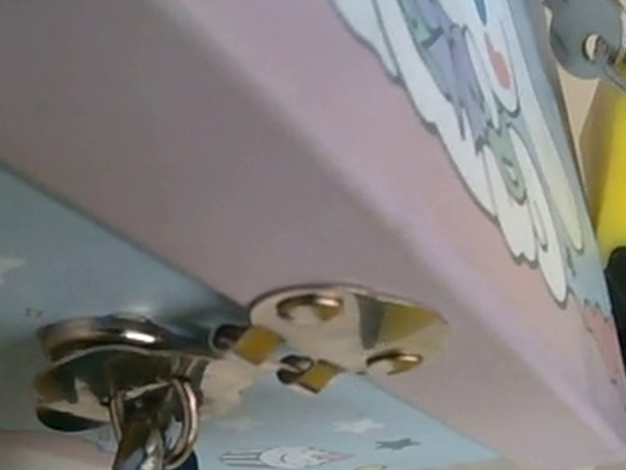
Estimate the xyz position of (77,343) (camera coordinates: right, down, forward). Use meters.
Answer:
(-0.020, 0.009, 0.064)

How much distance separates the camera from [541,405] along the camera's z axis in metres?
0.089

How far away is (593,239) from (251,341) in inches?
3.59

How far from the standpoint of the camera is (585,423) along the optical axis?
9.8cm

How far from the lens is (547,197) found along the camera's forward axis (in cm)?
10.3

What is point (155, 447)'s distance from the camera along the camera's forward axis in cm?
7.0

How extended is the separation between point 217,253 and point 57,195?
1.2cm

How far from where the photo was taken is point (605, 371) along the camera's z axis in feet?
0.373

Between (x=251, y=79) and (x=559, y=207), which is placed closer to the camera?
(x=251, y=79)

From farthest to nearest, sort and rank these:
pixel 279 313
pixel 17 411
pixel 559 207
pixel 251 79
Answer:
pixel 559 207 > pixel 17 411 > pixel 279 313 > pixel 251 79

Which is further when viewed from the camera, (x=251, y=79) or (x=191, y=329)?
(x=191, y=329)

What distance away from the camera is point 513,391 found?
8.4 centimetres

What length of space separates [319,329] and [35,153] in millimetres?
29

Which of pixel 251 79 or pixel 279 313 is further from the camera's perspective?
pixel 279 313

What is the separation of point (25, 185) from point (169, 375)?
0.092 ft

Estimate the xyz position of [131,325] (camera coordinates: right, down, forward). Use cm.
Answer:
(-1.5, 0.8, 6.4)

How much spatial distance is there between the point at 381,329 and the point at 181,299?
0.017 meters

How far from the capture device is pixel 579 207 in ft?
0.438

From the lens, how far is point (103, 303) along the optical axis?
6.1cm

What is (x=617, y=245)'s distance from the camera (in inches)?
5.66

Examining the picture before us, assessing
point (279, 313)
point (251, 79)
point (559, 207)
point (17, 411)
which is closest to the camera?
point (251, 79)

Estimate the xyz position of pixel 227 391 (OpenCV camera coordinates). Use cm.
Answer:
(-0.8, 1.5, 7.6)
